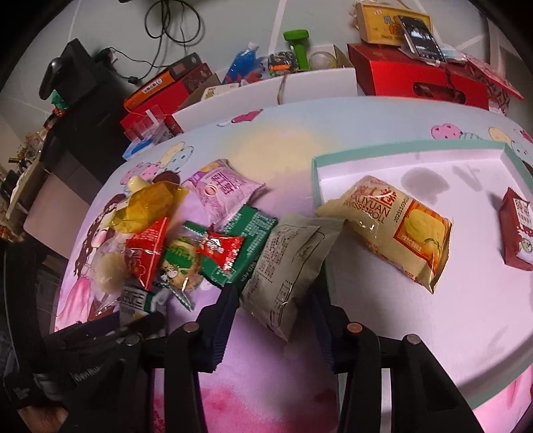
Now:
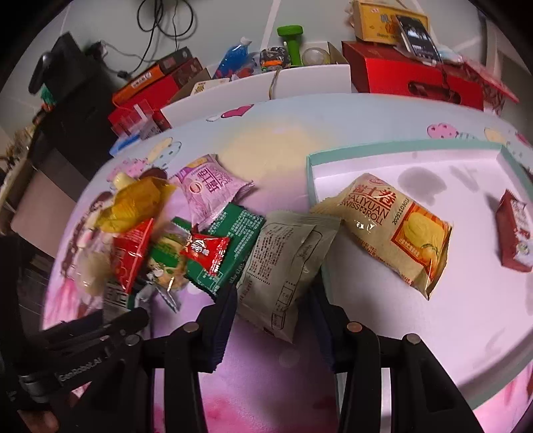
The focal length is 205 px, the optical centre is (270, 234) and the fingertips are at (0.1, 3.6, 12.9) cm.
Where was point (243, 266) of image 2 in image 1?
[254, 265]
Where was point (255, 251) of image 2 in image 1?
[264, 251]
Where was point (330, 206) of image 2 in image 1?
[334, 207]
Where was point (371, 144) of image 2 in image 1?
[376, 146]
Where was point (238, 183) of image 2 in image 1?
[251, 186]
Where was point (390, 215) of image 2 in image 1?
[391, 213]
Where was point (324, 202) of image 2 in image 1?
[329, 203]
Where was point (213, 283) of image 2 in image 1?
[226, 279]
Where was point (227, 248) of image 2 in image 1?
[240, 247]
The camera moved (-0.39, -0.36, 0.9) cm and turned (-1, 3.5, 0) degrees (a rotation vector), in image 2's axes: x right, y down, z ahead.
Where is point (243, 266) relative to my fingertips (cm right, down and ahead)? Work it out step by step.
Match in image 1: (254, 265)
Lens distortion: small
Without the rotation = (254, 265) rotated by (1, -3.5, 0) degrees = (241, 262)
Parallax in y = 262 - 266 = -4 px, too small to triangulate
Depth ≈ 14.5 cm
Right of the camera = (x - centre x) * depth / focal length = (243 - 270) * 14.5 / 205 = -1.9 cm
Down from the camera = (y - centre y) * depth / focal length = (266 - 234) * 14.5 / 205 = 2.3 cm
From the fingertips = (right, down, depth) - fingertips = (-1.9, 2.3, 14.5) - (0.1, 3.6, 12.9) = (-2.0, -1.3, 1.6) cm
Would closing now pinch that exact spot? no
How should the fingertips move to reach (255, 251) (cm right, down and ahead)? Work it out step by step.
Match in image 1: (264, 251)
Lens distortion: small
Without the rotation = (264, 251) rotated by (1, -3.5, 0) degrees = (251, 247)
Parallax in x = 251 - 255 = -4 px, too small to triangulate
Depth ≈ 13.8 cm
Right of the camera = (x - centre x) * depth / focal length = (255 - 270) * 13.8 / 205 = -1.0 cm
Down from the camera = (y - centre y) * depth / focal length = (251 - 234) * 13.8 / 205 = 1.1 cm
From the fingertips = (right, down, depth) - fingertips = (-1.0, 1.1, 13.8) - (0.1, 3.6, 12.9) = (-1.1, -2.5, 0.9) cm
Would closing now pinch that exact spot? no
